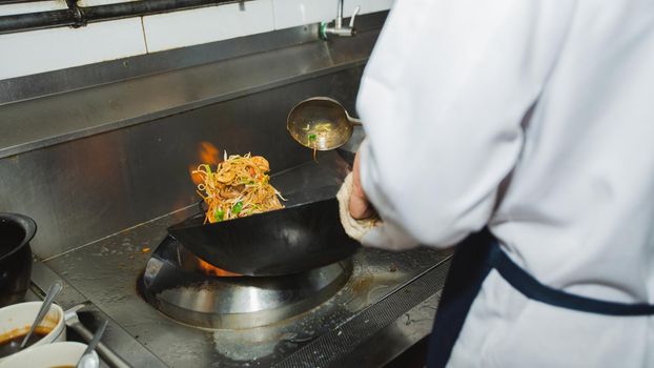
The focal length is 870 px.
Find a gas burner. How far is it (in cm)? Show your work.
Location: (231, 291)
Opposite edges: (139, 285), (334, 293)
Size in pixels = √((334 − 139)² + (293 − 285)²) = 195 px
Actual size ≈ 34.4 cm
Distance = focal length × actual size ÷ size in pixels = 870 × 34.4 ÷ 195 = 153.5 cm
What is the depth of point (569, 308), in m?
1.165
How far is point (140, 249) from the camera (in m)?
1.717
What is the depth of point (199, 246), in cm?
148.0
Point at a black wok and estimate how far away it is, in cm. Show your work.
Location: (269, 241)
Opposite edges: (179, 241), (355, 241)
Size in pixels = 355 − 179 = 176 px
Actual size ≈ 30.1 cm
Distance = focal length × actual size ÷ size in pixels = 870 × 30.1 ÷ 176 = 148.8 cm
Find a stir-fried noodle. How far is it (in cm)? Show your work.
Location: (237, 188)
Opposite edges: (198, 189), (276, 189)
Size in pixels = 276 − 198 = 78 px
Actual size ≈ 15.5 cm
Distance = focal length × actual size ÷ size in pixels = 870 × 15.5 ÷ 78 = 172.9 cm
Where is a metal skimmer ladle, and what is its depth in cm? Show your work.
Location: (321, 123)
Opposite edges: (286, 120), (360, 125)
Size in pixels = √((360 − 286)² + (125 − 120)²) = 74 px
Actual size ≈ 15.0 cm
Distance = focal length × actual size ÷ size in pixels = 870 × 15.0 ÷ 74 = 176.4 cm
